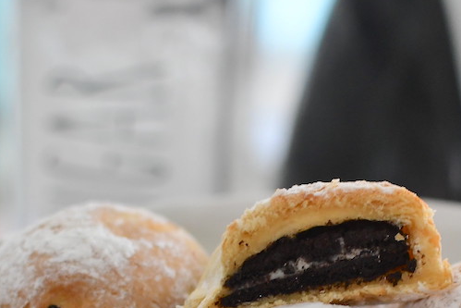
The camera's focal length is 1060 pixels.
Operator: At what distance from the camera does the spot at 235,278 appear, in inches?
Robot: 10.5 in.
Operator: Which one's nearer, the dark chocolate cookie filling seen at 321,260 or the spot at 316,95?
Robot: The dark chocolate cookie filling seen at 321,260, by the look of it.
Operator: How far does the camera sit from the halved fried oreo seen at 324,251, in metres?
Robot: Roughly 0.263 m from the viewpoint.
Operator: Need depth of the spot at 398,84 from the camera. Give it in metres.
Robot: About 0.342 m.
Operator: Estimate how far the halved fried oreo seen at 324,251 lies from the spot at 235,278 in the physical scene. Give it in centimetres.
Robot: Close to 2.4 cm.
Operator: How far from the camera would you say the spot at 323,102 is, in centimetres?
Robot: Looks like 35.4 cm.
